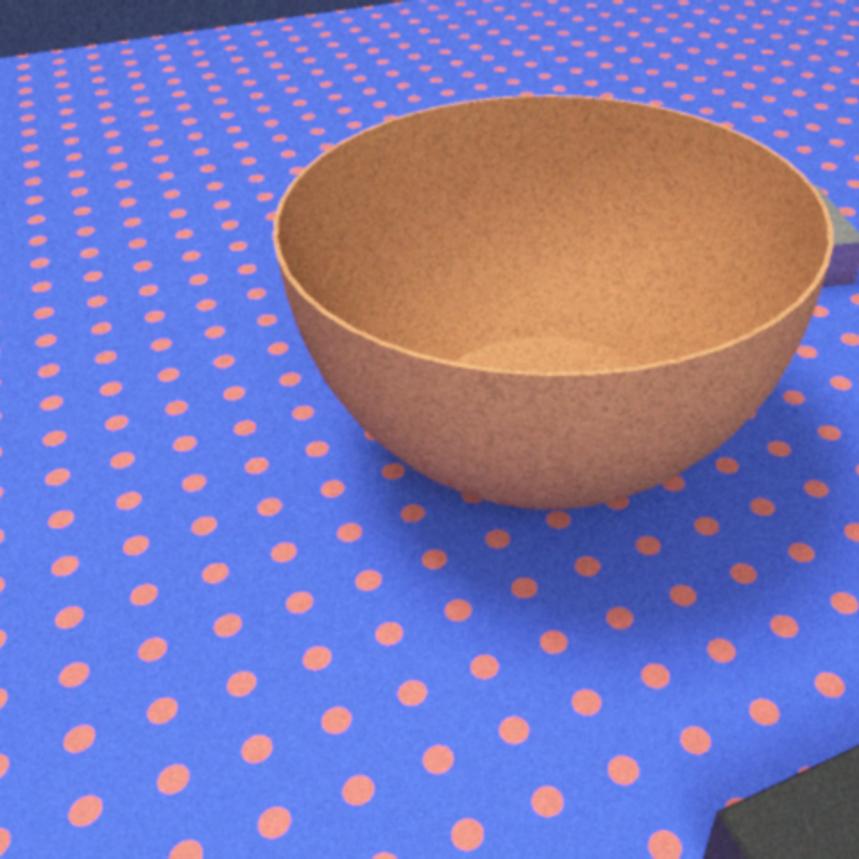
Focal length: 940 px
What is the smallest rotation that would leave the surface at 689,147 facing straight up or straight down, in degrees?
87°

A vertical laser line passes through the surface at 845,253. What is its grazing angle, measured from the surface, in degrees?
1°

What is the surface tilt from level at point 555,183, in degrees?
77°

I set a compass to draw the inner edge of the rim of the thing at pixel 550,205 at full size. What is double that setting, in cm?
13.4 centimetres

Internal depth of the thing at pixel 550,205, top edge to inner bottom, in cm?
6.8 centimetres

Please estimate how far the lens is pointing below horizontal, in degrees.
42°

